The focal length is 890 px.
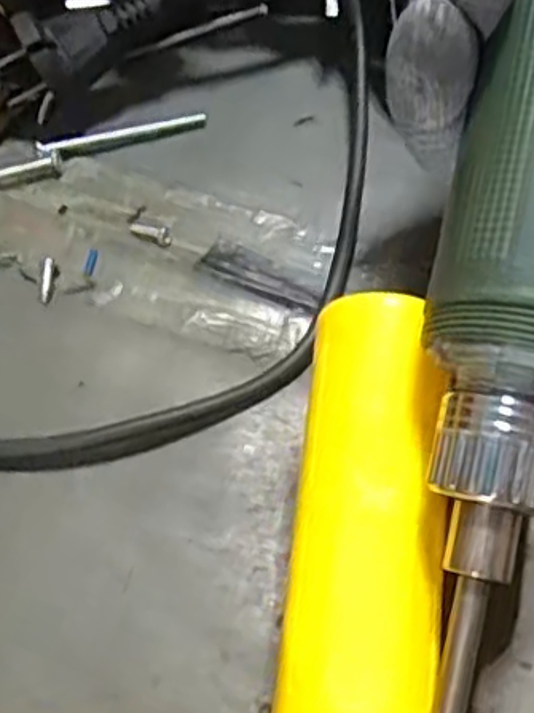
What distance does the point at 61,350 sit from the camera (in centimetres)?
26.1

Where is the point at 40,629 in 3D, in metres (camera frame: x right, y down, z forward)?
(-0.055, 0.066, 0.223)

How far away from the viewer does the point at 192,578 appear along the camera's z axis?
0.739 feet

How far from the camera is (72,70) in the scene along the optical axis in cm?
29.1

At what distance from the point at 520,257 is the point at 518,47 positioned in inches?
1.77

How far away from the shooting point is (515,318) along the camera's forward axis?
0.519 ft

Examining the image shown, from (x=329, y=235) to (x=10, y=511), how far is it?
0.406ft

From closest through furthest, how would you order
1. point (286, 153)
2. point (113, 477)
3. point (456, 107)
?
point (456, 107)
point (113, 477)
point (286, 153)

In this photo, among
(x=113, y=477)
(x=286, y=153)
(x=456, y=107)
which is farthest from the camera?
(x=286, y=153)

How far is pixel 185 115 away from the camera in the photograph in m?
0.308

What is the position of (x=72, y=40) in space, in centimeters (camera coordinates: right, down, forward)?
(-6.2, -10.2, 28.9)

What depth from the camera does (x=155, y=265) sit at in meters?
0.276

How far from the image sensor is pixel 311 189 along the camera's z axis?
0.954 feet

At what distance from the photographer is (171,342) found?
264 mm

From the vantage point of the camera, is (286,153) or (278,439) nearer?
(278,439)

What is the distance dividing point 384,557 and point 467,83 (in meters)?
0.097

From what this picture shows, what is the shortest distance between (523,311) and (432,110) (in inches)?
1.96

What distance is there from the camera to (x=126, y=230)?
0.282 m

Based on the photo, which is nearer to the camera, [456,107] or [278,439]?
[456,107]

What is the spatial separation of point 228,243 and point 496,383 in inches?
5.29

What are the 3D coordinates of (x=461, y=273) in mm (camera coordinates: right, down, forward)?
(37, -16, 165)

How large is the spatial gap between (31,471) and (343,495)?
101 mm

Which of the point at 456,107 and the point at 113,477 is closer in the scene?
the point at 456,107
